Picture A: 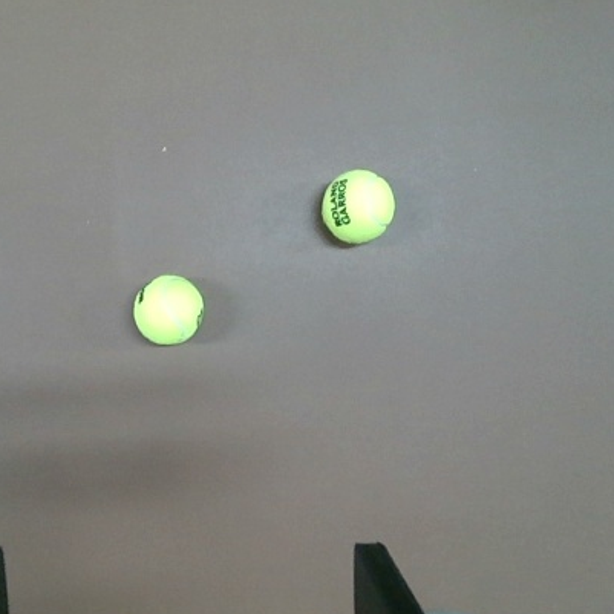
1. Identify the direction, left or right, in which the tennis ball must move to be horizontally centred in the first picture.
right
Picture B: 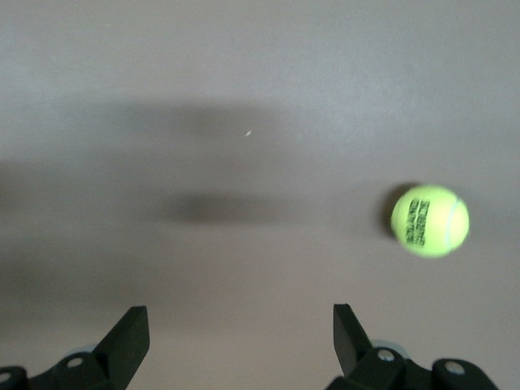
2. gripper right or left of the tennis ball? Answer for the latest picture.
left
